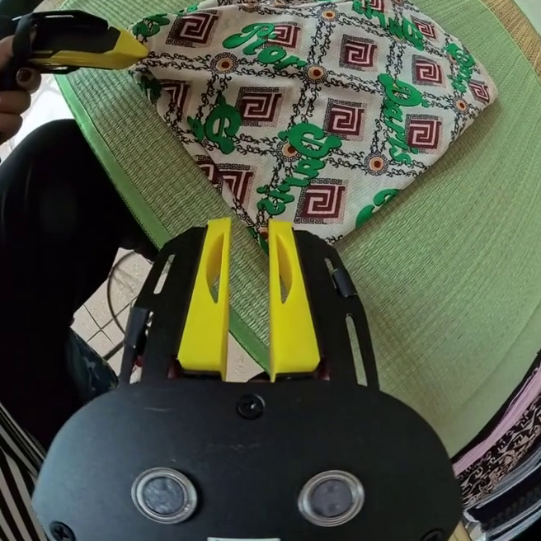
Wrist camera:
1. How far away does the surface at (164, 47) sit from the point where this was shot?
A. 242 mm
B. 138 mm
B.
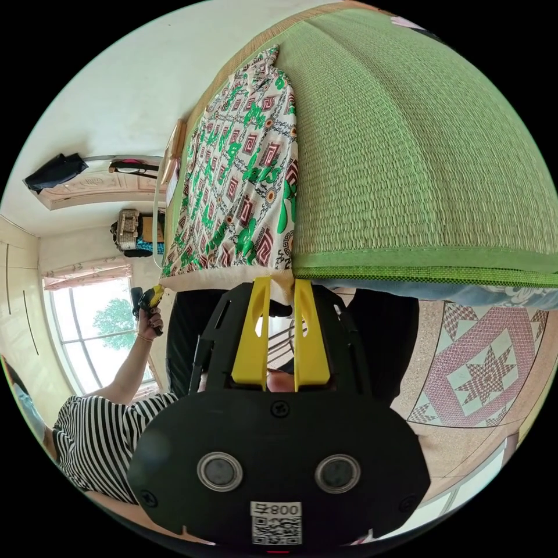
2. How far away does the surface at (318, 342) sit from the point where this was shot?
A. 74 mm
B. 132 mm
A.
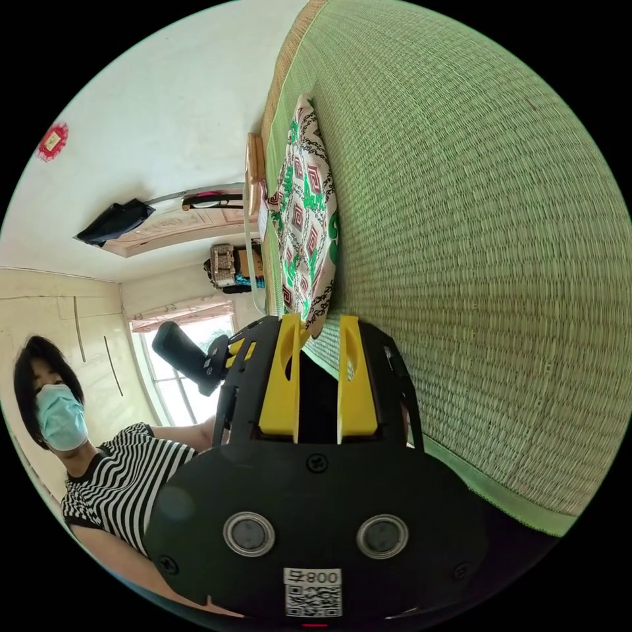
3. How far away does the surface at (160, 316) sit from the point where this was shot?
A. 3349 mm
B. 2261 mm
B.
